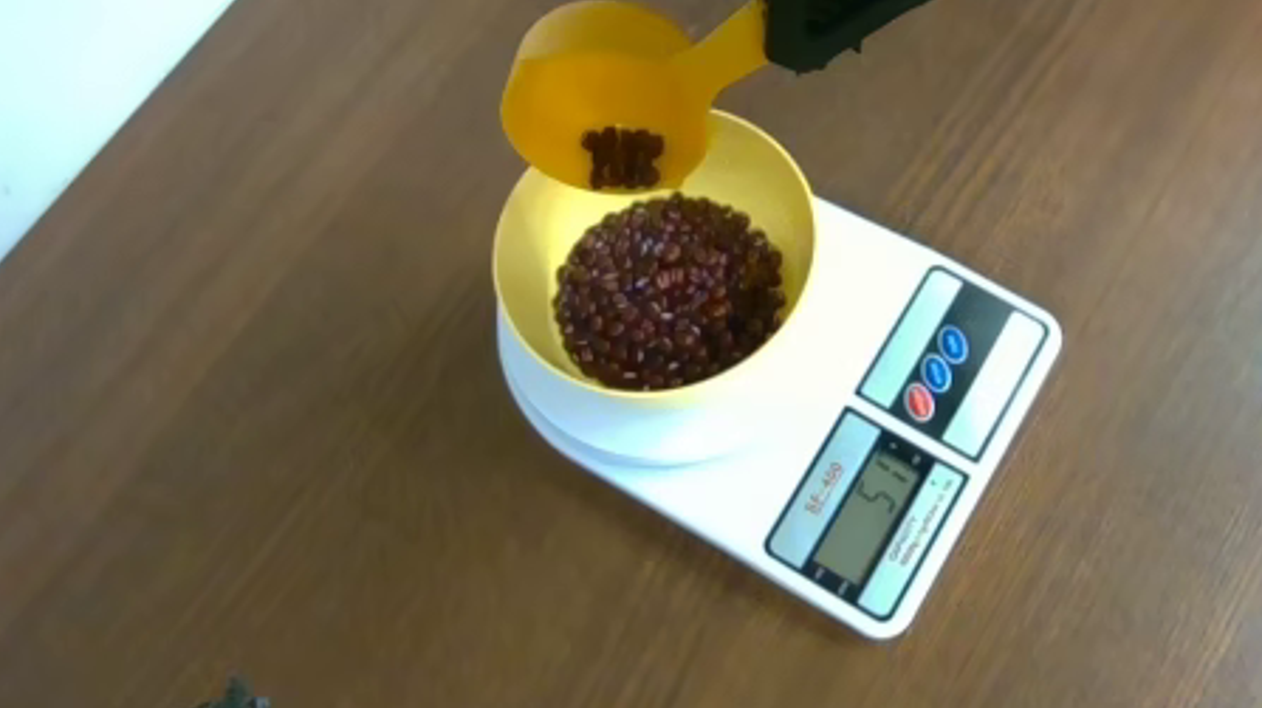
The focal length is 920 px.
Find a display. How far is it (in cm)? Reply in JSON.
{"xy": [879, 497], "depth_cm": 36.1}
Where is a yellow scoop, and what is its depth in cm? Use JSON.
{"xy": [608, 69], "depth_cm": 26.7}
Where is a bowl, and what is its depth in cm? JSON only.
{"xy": [746, 173], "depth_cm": 35.6}
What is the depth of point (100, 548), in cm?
41.3
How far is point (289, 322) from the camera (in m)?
0.439
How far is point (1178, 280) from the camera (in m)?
0.392
